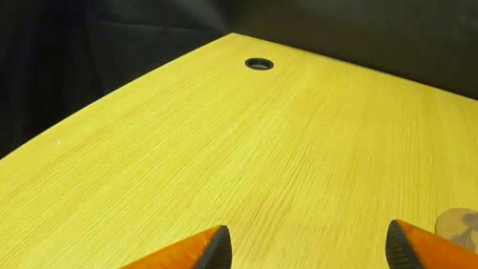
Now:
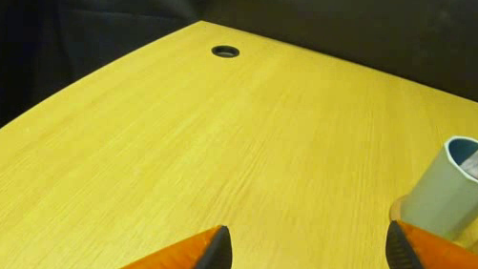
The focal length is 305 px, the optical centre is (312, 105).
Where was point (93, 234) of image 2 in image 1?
[127, 251]
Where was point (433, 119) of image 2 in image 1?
[471, 130]
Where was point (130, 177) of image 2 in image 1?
[165, 193]
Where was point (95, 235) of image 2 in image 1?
[129, 252]
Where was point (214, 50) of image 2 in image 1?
[247, 62]
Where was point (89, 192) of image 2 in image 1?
[122, 207]
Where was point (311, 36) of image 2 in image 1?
[345, 47]
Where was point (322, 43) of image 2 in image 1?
[356, 54]
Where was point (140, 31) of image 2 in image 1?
[171, 43]
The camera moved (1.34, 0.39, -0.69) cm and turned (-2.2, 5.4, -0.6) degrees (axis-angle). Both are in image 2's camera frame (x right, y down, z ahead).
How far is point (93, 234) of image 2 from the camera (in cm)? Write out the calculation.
In image 1: (127, 251)
Lens distortion: too large to triangulate
Estimated depth ≈ 18.9 cm
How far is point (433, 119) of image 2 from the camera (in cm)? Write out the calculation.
In image 1: (471, 130)
Lens distortion: too large to triangulate
Estimated depth ≈ 53.5 cm
